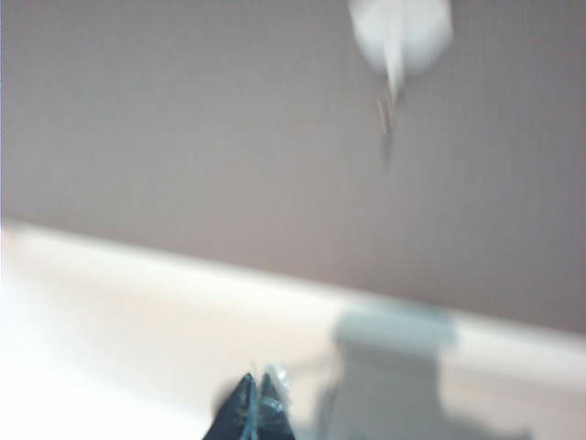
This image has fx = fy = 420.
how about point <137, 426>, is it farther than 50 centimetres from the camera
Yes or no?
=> no
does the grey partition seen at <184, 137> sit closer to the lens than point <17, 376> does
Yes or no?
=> yes
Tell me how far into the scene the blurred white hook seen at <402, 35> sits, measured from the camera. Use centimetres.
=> Roughly 14.1 centimetres from the viewpoint.
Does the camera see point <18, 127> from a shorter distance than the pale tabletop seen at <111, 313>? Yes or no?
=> yes
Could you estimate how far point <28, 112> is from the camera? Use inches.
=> Roughly 8.8 inches.
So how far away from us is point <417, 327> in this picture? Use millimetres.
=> Looks like 330 millimetres.
